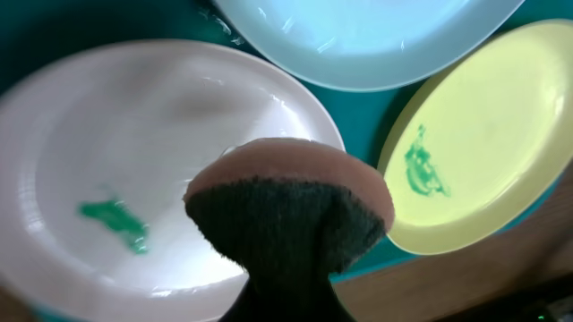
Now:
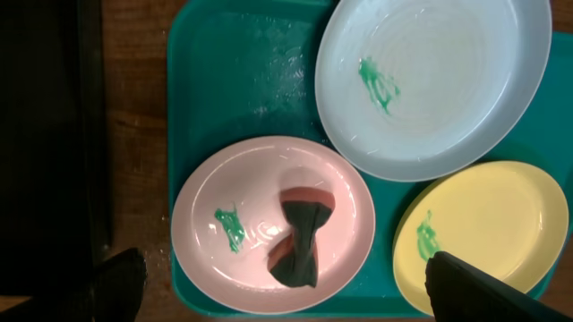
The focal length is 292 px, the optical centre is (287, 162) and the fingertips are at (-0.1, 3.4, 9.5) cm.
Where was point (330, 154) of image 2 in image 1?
[255, 65]
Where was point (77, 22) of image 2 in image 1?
out of view
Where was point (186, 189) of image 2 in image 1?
out of view
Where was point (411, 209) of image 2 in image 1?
[399, 131]
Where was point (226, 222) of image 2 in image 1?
[110, 218]
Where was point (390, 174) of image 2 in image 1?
[361, 82]
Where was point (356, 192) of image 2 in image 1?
[311, 121]
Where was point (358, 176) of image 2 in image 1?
[308, 95]
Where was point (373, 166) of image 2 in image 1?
[331, 73]
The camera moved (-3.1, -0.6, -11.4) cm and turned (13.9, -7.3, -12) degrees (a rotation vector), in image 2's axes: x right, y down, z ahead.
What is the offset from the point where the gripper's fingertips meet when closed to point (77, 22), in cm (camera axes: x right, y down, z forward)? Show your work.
Same point in image 1: out of view, so can't triangulate
Depth by eye ~ 21.2 cm
Right of the camera ~ -15.5 cm
Down from the camera ~ -10.3 cm
From the fingertips = (right, down, depth) - fingertips = (-15.5, -10.3, 21.2) - (-0.1, 3.4, 9.5) = (-15.4, -13.7, 11.7) cm
Would the fingertips close on that exact spot? no
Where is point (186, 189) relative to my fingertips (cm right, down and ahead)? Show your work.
Same point in image 1: out of view, so can't triangulate
Depth by eye ~ 25.6 cm
Right of the camera = (x - centre x) * depth / focal length = (186 - 287) * 25.6 / 292 = -8.9 cm
Down from the camera = (y - centre y) * depth / focal length = (189 - 162) * 25.6 / 292 = 2.4 cm
From the fingertips = (right, down, depth) - fingertips = (-8.9, 2.4, 25.6) - (-0.1, 3.4, 9.5) = (-8.8, -1.0, 16.1) cm
Would the fingertips close on that exact spot? no
